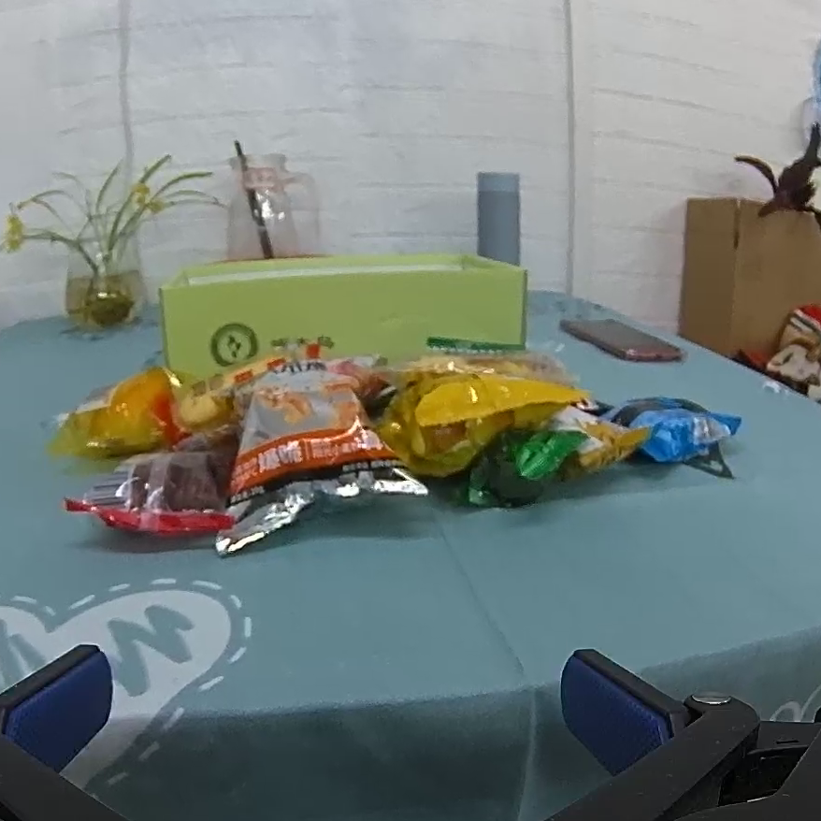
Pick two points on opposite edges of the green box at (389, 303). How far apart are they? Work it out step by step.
Actual size ≈ 27.8 cm
Edges: (162, 324), (525, 291)
Size in pixels = √((525 − 162)² + (324 − 291)²) = 364 px
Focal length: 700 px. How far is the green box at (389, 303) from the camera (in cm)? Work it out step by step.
Depth = focal length × actual size / size in pixels = 700 × 27.8 / 364 = 53.5 cm
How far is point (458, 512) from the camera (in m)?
0.348
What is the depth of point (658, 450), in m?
0.377
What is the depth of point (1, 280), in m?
0.942
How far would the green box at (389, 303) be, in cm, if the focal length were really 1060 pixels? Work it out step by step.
Depth = focal length × actual size / size in pixels = 1060 × 27.8 / 364 = 81.0 cm
